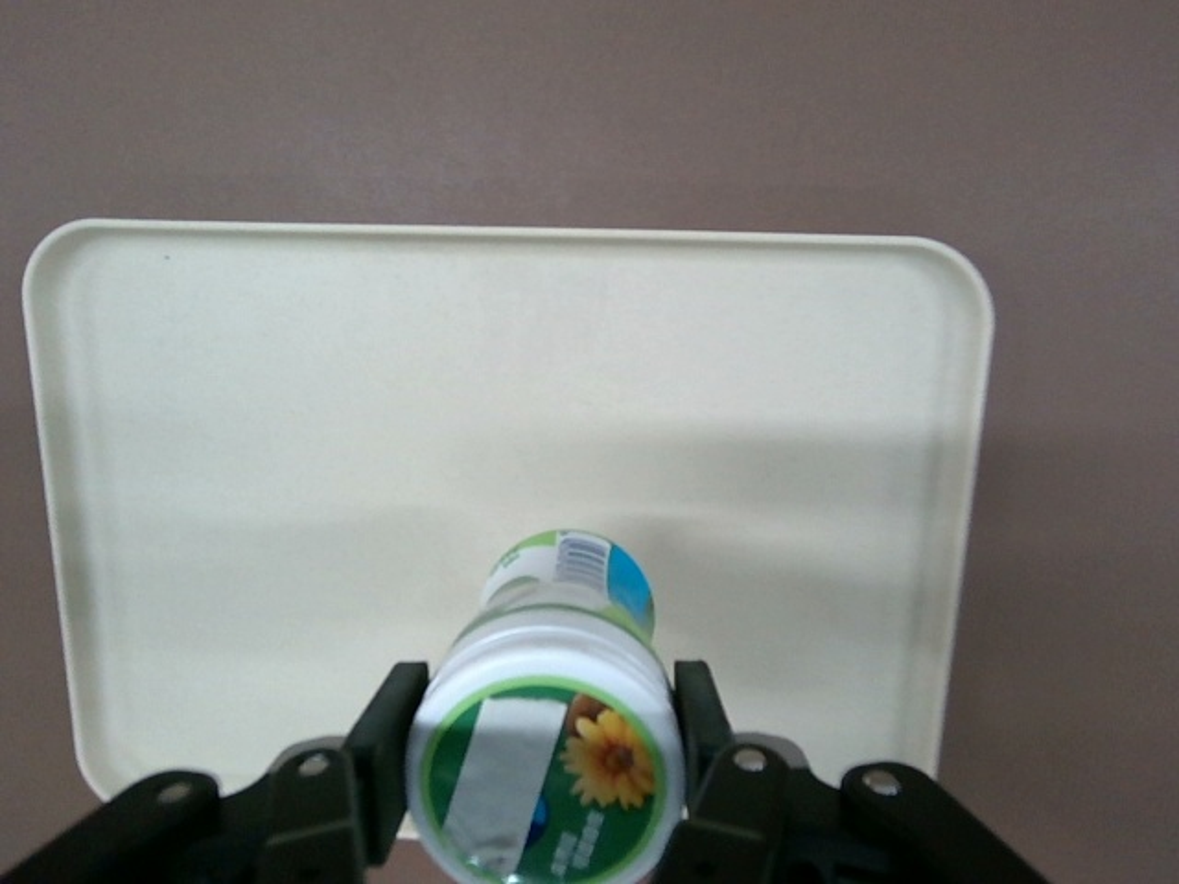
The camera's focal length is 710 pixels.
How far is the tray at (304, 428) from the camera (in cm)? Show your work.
Physical span ~ 39.0 cm
Edges: (48, 509), (968, 509)
Span in pixels = 968 - 48 = 920 px
Distance from the camera = focal length * physical span / span in pixels = 710 * 39.0 / 920 = 30.1 cm
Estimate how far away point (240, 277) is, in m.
0.290
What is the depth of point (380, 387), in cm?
29.5
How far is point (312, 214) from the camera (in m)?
0.285
